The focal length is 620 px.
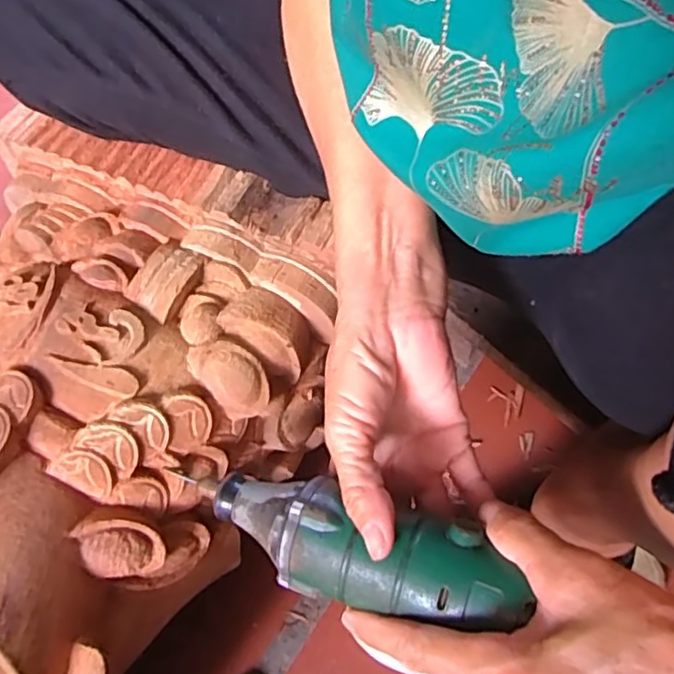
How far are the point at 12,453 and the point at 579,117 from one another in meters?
0.313

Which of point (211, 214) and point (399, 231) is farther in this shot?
point (211, 214)

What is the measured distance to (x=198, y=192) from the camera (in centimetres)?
40.0

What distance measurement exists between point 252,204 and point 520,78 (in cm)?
20.9

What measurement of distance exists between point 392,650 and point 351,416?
3.96 inches

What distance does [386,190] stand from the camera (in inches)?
12.76

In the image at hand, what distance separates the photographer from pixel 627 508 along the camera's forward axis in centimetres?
30.2

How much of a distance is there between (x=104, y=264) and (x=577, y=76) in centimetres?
28.3

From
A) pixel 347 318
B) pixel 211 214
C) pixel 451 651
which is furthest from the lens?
pixel 211 214

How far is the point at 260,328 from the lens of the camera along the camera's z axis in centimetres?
36.3

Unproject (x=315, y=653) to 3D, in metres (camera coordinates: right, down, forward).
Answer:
(-0.015, 0.223, 0.438)

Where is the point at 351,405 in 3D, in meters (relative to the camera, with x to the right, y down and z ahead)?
(0.007, 0.032, 0.290)

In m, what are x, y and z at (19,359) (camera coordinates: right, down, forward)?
(-0.178, 0.013, 0.349)

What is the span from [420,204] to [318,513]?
0.536 ft

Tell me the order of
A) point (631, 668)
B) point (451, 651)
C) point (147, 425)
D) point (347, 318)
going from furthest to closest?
1. point (147, 425)
2. point (347, 318)
3. point (451, 651)
4. point (631, 668)

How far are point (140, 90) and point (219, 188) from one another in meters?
0.074

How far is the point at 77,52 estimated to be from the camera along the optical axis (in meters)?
0.344

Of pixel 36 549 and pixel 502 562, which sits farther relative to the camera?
pixel 36 549

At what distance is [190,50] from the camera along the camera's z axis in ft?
1.157

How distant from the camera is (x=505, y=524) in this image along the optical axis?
27.0 cm

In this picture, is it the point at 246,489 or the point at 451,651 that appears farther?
the point at 246,489

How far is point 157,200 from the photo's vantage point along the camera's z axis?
403 mm

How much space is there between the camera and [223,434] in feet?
1.212
